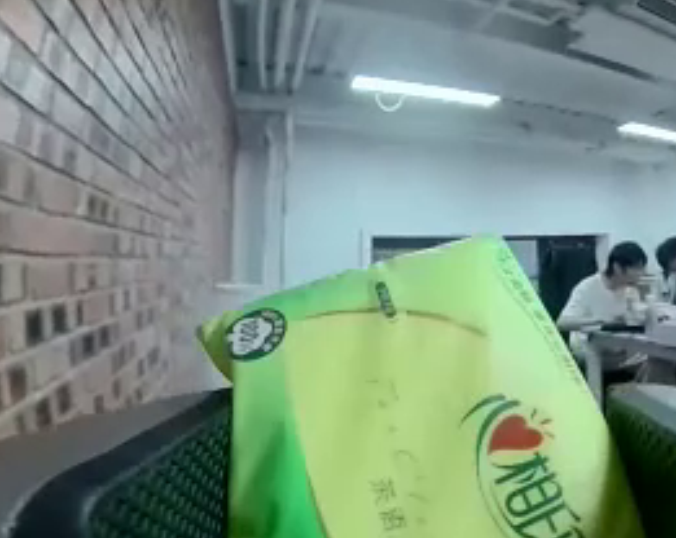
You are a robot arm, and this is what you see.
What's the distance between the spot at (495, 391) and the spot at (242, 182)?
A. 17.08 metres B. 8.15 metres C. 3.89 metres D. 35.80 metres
C
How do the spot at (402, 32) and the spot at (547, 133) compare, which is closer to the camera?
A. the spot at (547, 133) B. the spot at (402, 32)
B
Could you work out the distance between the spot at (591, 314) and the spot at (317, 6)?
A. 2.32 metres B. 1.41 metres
A
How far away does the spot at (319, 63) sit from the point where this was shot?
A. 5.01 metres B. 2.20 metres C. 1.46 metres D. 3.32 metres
D
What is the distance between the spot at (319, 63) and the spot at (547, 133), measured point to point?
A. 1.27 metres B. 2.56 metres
B
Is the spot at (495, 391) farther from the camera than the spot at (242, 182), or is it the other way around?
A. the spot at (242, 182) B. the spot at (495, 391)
A
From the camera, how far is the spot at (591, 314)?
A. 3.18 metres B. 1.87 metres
B
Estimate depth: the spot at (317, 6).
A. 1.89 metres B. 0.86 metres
A
